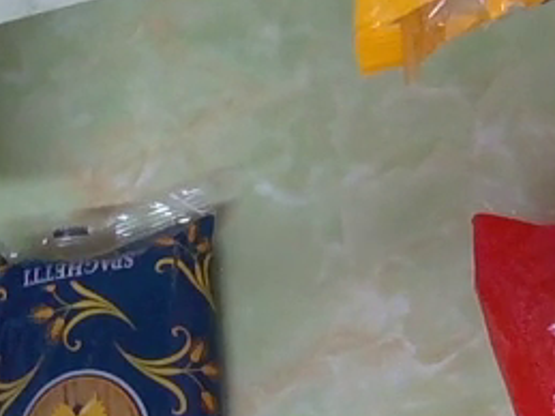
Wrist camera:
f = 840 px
- depth reading for pixel (459, 320): 27 cm
- dist pixel (526, 174) to pixel (189, 104): 13 cm
- lens-to-pixel (451, 241) distance: 27 cm
- measured depth of pixel (189, 104): 33 cm
- pixel (155, 211) ↔ pixel (376, 108) distance: 9 cm
- pixel (341, 16) depth: 32 cm
- camera depth of pixel (376, 108): 30 cm
